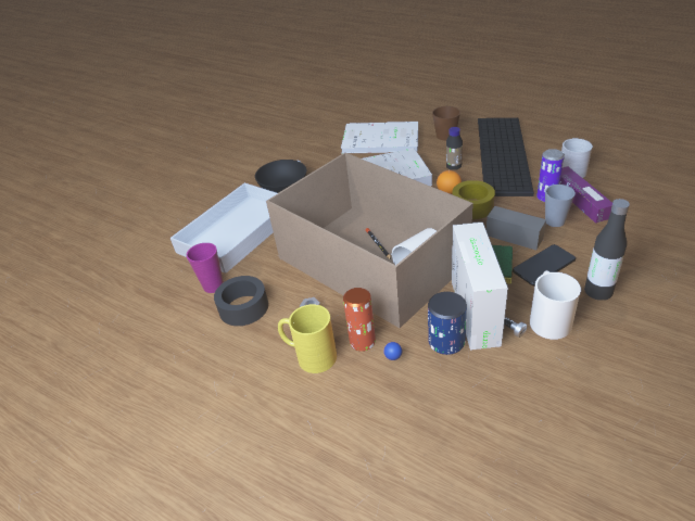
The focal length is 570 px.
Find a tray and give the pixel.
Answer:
(230,226)

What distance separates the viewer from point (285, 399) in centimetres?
107.3

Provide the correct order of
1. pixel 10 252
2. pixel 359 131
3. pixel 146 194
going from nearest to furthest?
pixel 10 252
pixel 146 194
pixel 359 131

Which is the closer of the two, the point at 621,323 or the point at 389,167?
the point at 621,323

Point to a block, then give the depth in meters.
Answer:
[516, 227], 1.312 meters

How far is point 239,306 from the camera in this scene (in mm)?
1210

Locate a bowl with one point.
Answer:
[280,175]

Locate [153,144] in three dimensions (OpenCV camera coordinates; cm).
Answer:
(-63.6, -38.1, 191.4)

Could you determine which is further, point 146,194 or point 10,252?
point 146,194

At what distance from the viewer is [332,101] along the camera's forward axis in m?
2.043

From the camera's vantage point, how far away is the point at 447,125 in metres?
1.710

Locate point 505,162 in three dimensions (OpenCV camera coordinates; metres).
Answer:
(0.454, -0.282, 1.595)

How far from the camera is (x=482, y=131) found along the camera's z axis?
1739 millimetres

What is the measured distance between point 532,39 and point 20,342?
2.128 metres

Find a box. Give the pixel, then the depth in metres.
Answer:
[586,197], 1.386 metres

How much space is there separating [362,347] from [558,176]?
694 millimetres

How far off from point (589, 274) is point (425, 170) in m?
0.569

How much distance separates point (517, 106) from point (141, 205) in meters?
1.234

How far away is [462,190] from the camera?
4.839 feet

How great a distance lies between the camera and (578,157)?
58.29 inches

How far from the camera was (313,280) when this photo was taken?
1320 mm
